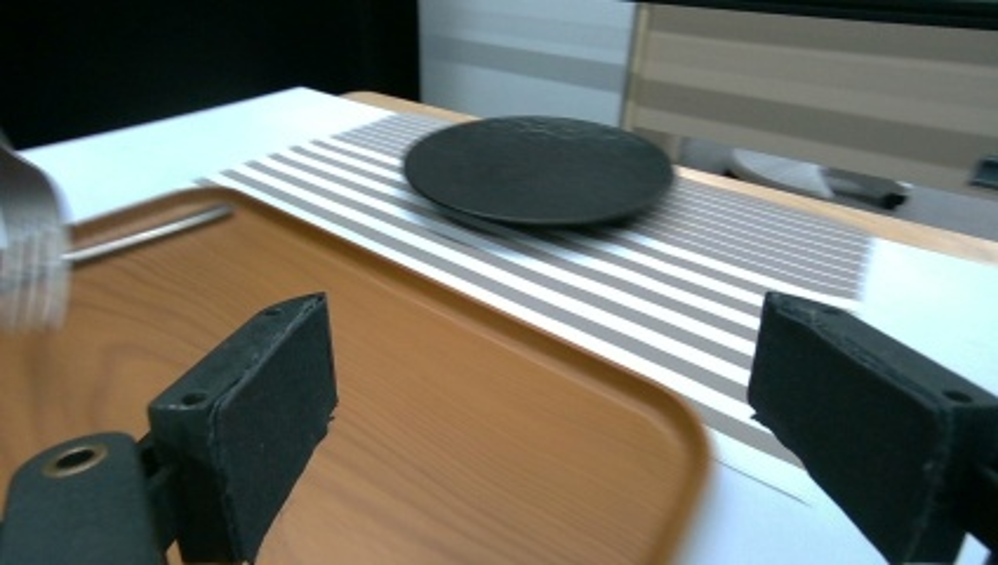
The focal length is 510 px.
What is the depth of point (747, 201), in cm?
38.9
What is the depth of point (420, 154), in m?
0.409
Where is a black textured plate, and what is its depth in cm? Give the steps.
Position in the image: (526, 170)
Opposite edges: (406, 171), (672, 171)
Span in the image = 672 - 406 = 266 px
True span ≈ 19.7 cm
Distance = focal length * true span / span in the image = 510 * 19.7 / 266 = 37.8 cm
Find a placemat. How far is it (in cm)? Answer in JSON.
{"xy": [646, 288], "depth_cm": 29.5}
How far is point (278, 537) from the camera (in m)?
0.167
